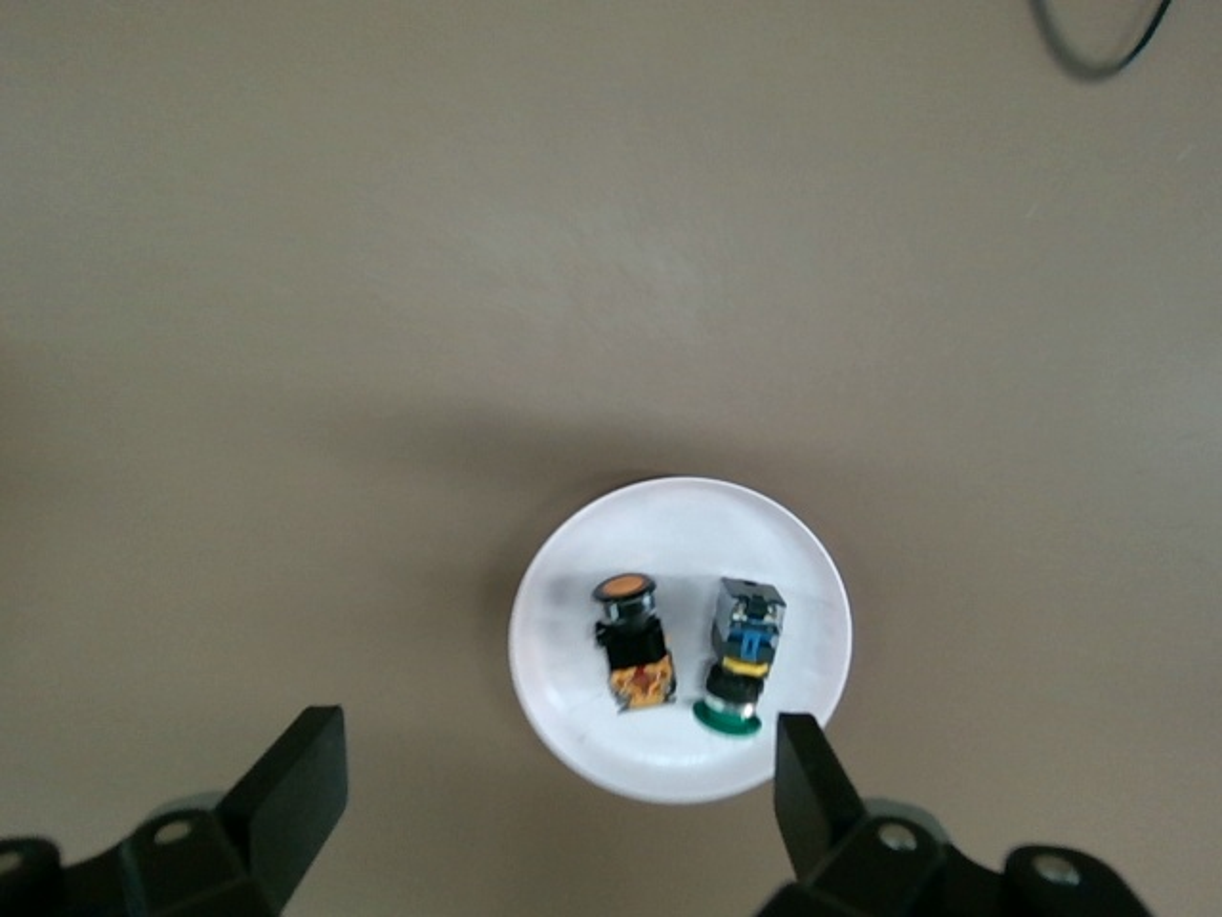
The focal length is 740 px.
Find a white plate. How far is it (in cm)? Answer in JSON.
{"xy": [690, 533], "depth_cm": 40.7}
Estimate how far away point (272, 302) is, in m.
0.389
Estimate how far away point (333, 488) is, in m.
0.404
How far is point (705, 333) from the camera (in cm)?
39.6
